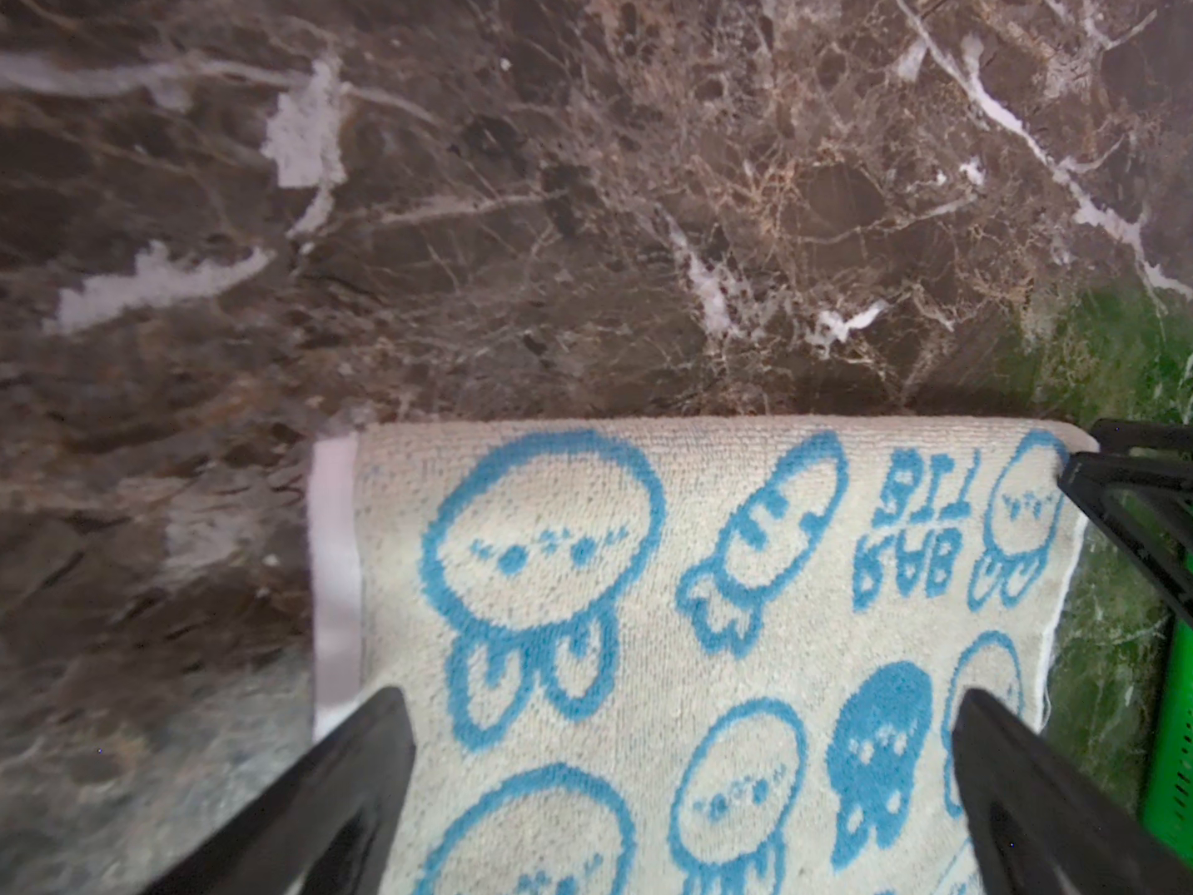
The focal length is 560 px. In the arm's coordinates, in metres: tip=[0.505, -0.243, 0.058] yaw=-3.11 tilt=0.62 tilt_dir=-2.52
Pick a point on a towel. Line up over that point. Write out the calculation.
Towel: at (683, 621)
Where the gripper would land: (585, 622)
Error right in the image ≈ 0.026 m
Error up in the image ≈ -0.007 m
Image right, in the arm's axes = (cos(yaw), sin(yaw)) = (cos(-3.11), sin(-3.11)) = (-1.000, -0.032)
Image up, in the arm's axes = (-sin(yaw), cos(yaw)) = (0.032, -1.000)
Move = error right × image right + error up × image up = 0.026 × (-1.000, -0.032) + (-0.007) × (0.032, -1.000) = (-0.026, 0.006) m
New position = tip + move = (0.505, -0.243) + (-0.026, 0.006) = (0.479, -0.237) m
Distance to move = √((-0.026)² + 0.006²) = 0.027 m
Lined up to begin with (within 0.02 m)? 0.027 ≥ 0.02, so no
